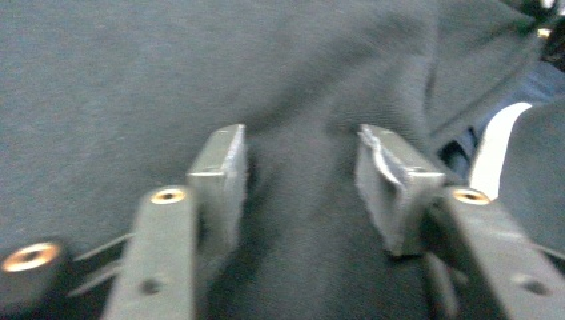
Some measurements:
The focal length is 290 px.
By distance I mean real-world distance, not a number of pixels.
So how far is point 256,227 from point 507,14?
205mm
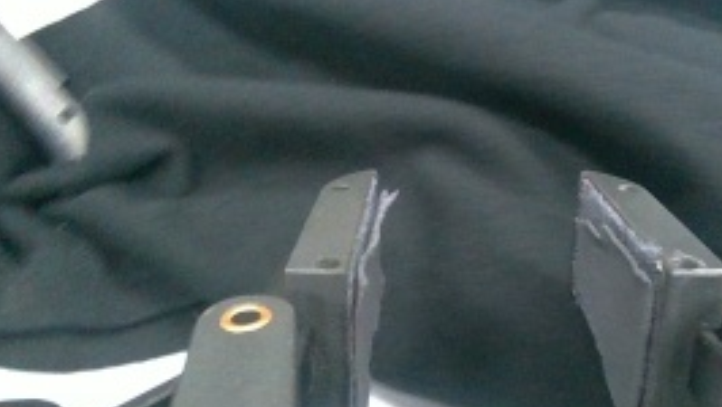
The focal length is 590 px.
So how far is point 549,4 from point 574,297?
138mm
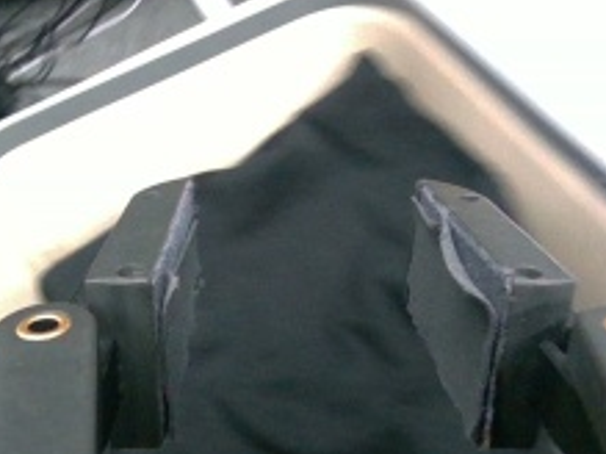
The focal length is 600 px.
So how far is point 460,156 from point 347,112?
51mm
